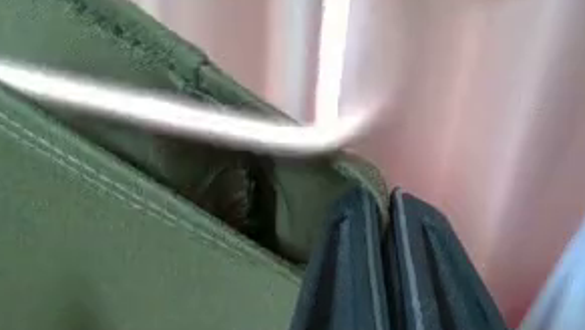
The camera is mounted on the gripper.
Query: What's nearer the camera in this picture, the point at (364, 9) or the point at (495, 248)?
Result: Going with the point at (364, 9).
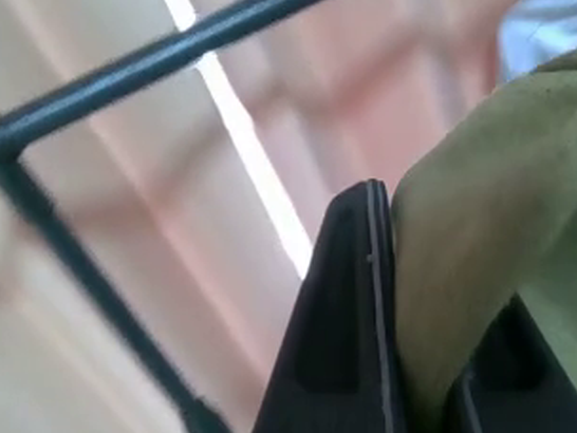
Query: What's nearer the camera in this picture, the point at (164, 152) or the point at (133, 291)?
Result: Going with the point at (164, 152).
